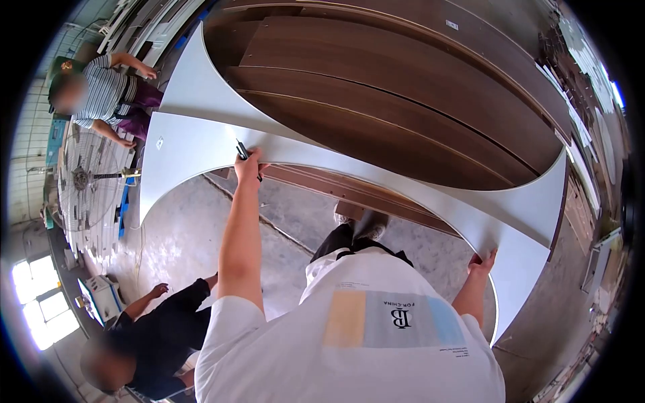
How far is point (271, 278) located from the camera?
5.150ft

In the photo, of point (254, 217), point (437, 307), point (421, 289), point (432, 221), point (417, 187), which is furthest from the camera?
point (432, 221)

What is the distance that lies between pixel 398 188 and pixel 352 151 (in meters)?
0.170

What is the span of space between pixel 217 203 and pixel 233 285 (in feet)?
4.689

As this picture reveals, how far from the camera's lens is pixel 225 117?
1.920ft

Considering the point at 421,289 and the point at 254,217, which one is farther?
the point at 254,217

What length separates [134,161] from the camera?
1584mm

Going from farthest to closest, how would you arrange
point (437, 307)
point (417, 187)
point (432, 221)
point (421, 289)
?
point (432, 221) → point (417, 187) → point (421, 289) → point (437, 307)

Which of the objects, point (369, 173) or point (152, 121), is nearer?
point (369, 173)

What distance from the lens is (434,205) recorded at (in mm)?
561

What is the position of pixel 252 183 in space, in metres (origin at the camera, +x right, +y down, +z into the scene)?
(-0.190, -0.056, 0.538)

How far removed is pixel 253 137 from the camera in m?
0.580

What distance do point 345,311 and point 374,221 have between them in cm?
137.0

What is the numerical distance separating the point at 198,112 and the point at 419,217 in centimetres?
85.7

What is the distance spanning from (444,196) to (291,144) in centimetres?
48.7

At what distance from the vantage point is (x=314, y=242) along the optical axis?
5.052 feet

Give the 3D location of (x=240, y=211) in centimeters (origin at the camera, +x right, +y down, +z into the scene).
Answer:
(-19.9, 1.8, 47.5)

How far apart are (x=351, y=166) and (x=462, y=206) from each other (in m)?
0.373

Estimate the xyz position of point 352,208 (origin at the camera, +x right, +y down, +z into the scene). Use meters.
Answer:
(0.115, 0.015, 0.786)

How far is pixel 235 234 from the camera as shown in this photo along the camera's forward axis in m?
0.431

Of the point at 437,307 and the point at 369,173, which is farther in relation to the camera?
the point at 369,173

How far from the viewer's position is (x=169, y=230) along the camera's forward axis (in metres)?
1.687

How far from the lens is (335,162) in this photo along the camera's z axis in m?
0.580
